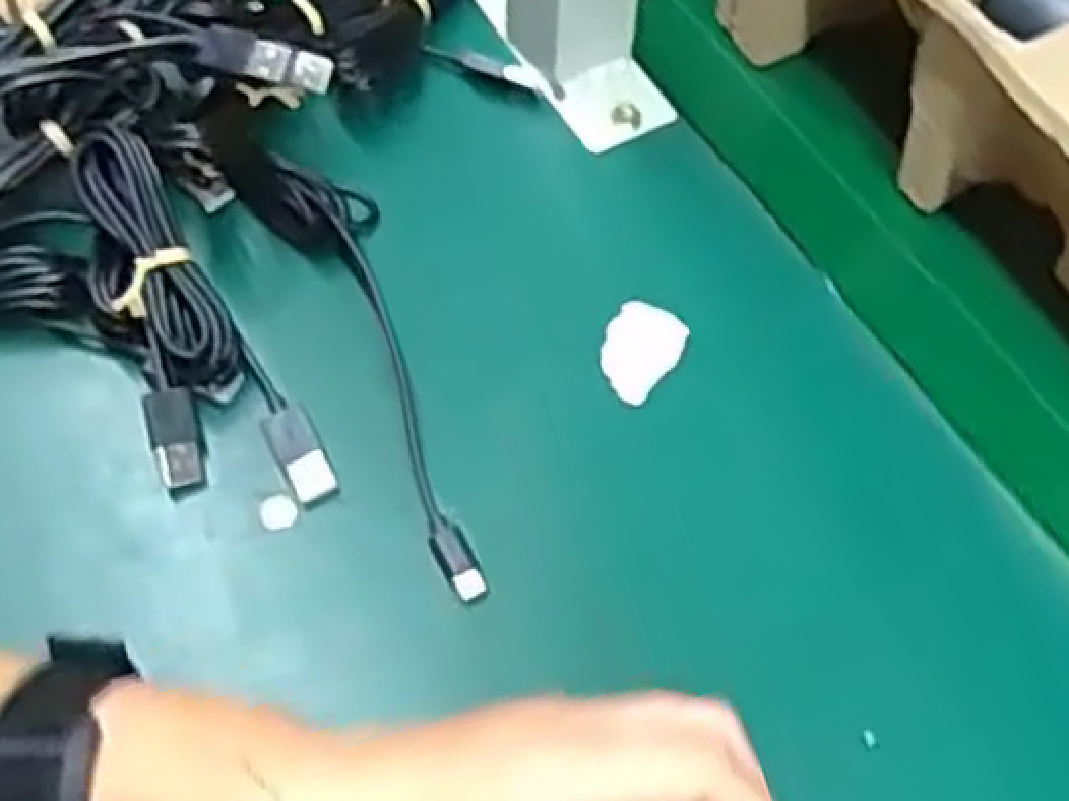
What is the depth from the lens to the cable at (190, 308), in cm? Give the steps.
Edge pixels: (96, 130), (315, 508)
True size across the line of sight ≈ 14.2 cm
Size in pixels = √((315 - 96)² + (508 - 130)²) = 437 px
Focal length ≈ 1400 px
Distance = focal length · true size / size in pixels = 1400 · 14.2 / 437 = 45.5 cm
